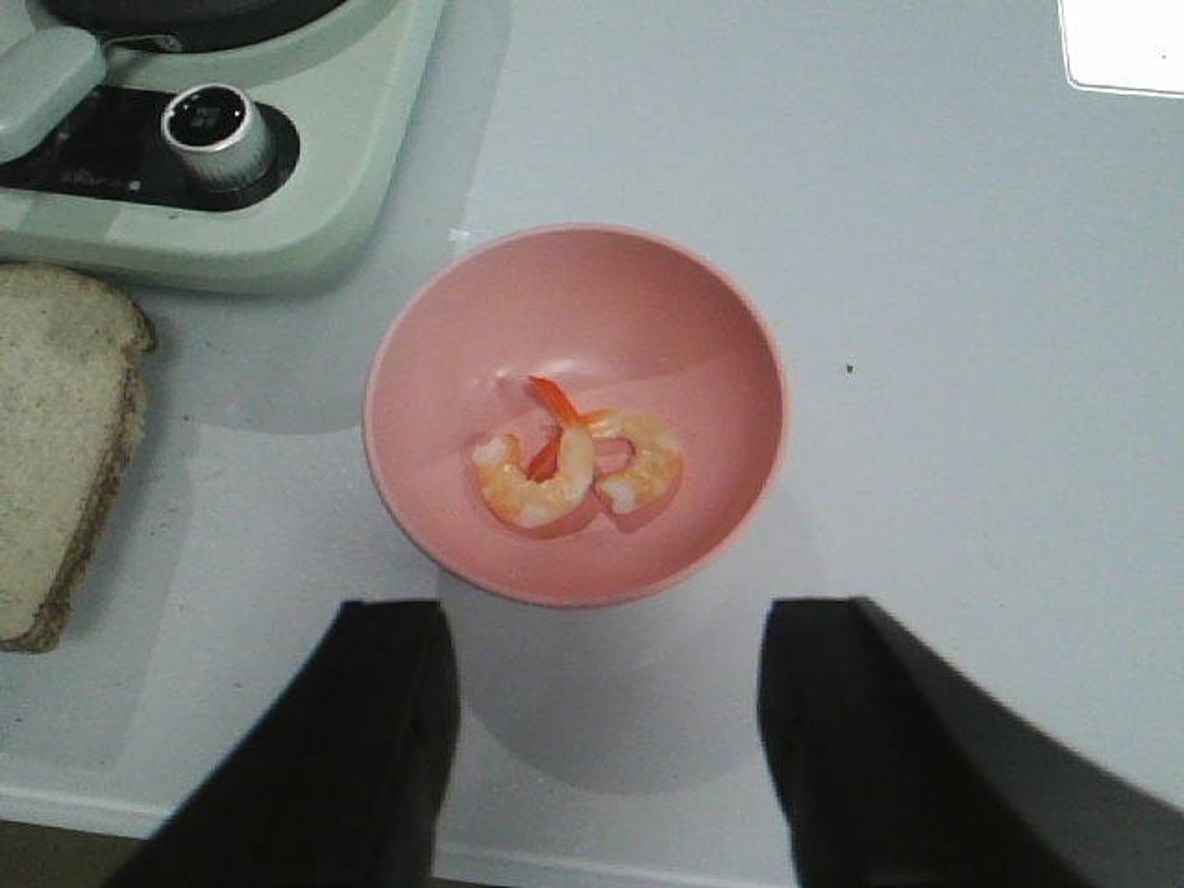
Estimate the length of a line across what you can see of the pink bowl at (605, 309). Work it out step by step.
True size ≈ 13.1 cm
Edges: (408, 303), (742, 526)
Apparent size = √((742 − 408)² + (526 − 303)²) = 402 px
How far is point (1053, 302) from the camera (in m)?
0.366
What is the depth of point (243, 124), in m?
0.312
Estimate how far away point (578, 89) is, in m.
0.421
